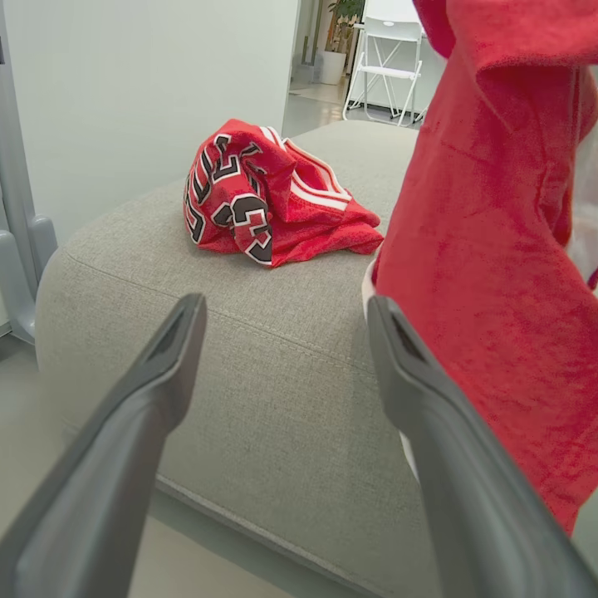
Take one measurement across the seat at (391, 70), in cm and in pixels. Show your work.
Physical size ≈ 49.4 cm
Opposite edges: (356, 66), (419, 74)
Apparent size = √((419 − 356)² + (74 − 66)²) = 64 px
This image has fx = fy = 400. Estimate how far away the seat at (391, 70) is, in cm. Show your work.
Depth = focal length × physical size ÷ apparent size = 400 × 49.4 ÷ 64 = 308.8 cm
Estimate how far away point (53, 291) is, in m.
0.432
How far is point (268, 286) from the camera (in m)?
0.375
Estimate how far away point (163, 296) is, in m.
0.383
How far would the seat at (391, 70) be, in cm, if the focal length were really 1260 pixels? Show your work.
Depth = focal length × physical size ÷ apparent size = 1260 × 49.4 ÷ 64 = 972.6 cm
